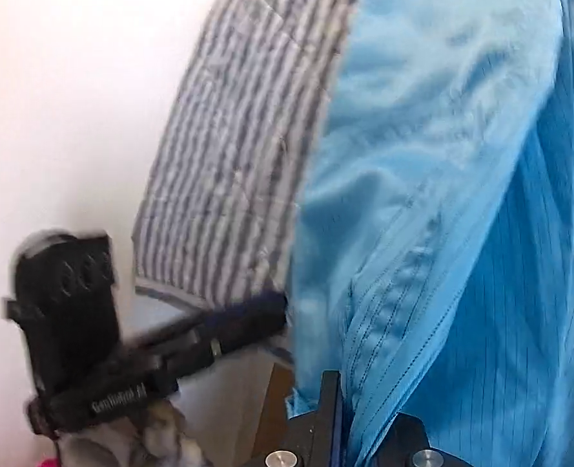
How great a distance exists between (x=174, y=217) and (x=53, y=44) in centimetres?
34.2

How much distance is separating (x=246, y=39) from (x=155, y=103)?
0.700 feet

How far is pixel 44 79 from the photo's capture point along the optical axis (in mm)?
468

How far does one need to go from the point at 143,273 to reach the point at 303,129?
282mm

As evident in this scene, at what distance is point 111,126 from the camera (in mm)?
553

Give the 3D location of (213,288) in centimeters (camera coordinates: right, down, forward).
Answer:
(-7.2, 5.1, 37.8)

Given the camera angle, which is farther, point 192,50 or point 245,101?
point 192,50

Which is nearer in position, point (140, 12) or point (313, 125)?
point (313, 125)

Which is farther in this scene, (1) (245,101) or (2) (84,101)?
(2) (84,101)

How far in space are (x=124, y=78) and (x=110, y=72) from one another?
0.027 metres

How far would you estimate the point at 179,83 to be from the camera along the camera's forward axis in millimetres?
535

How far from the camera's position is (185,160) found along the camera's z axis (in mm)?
464

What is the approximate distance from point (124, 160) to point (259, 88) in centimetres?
28.5

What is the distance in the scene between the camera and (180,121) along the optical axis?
0.496m

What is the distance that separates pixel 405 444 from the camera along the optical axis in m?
0.081

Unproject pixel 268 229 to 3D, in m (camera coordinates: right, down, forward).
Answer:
(-0.016, -0.003, 0.339)

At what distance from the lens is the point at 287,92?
36.2cm

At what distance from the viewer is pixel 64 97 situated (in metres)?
0.496

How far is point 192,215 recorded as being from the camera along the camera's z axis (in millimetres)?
427

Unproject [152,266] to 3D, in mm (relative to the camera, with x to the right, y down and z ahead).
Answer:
(-166, 36, 472)

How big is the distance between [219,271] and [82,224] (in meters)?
0.299
